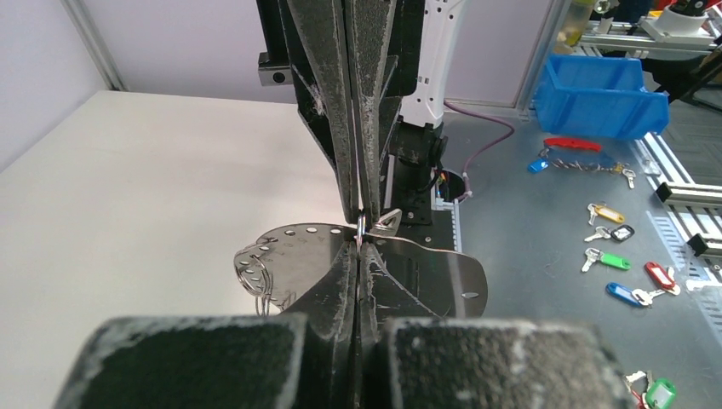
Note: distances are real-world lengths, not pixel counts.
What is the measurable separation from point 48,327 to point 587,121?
989mm

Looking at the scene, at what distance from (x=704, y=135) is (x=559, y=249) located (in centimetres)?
231.1

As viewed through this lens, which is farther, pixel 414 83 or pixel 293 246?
pixel 414 83

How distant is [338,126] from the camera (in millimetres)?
127

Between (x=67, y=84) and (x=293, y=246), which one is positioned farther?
(x=67, y=84)

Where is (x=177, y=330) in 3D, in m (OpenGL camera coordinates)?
(-0.017, -0.011, -0.033)

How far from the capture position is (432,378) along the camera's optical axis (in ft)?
0.100

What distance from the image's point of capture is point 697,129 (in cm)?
215.1

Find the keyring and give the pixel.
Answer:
(294,255)

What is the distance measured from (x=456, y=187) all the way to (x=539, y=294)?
235 mm

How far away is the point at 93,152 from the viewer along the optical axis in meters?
0.740

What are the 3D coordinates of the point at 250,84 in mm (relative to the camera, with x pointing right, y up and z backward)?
(-281, 304, -916)

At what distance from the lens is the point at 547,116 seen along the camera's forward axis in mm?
776

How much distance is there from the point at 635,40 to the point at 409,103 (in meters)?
1.004

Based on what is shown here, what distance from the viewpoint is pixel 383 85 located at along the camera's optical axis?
136 mm

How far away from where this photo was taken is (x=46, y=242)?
0.584 metres

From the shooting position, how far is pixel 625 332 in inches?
19.26

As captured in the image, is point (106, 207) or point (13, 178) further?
point (13, 178)
